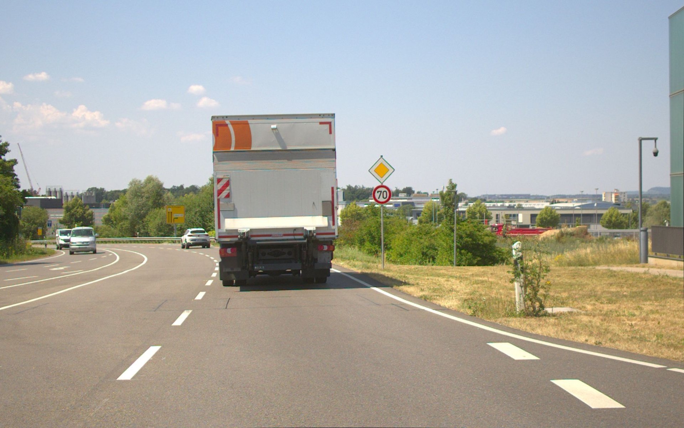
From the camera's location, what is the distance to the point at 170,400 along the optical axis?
958 centimetres

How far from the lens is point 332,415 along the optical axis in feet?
28.8

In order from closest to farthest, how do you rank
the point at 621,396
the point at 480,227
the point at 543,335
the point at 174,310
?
the point at 621,396 < the point at 543,335 < the point at 174,310 < the point at 480,227

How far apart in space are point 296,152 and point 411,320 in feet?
28.4

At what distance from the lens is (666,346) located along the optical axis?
12997 mm

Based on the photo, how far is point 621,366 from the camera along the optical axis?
11419 mm

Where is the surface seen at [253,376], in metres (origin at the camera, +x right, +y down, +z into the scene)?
(-0.77, 1.48, 10.90)

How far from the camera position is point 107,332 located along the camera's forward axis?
15474mm

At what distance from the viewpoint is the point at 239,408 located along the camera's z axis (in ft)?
29.9

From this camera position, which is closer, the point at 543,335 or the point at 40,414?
the point at 40,414

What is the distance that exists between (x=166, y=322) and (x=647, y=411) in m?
9.24

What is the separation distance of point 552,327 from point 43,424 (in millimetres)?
8138

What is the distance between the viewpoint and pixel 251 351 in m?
13.0

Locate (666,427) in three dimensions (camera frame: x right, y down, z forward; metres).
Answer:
(2.23, 1.47, 8.34)

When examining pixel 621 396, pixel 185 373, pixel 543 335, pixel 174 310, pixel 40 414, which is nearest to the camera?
pixel 40 414

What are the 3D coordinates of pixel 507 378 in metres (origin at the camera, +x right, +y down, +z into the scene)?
(1.46, 1.45, 10.56)

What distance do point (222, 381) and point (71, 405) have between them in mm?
1643

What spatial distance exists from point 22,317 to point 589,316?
324 inches

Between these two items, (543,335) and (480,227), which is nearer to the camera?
(543,335)

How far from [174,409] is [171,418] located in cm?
16

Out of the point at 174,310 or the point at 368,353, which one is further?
the point at 174,310

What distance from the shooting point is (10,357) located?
12.5 metres

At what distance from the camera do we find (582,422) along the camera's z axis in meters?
8.45
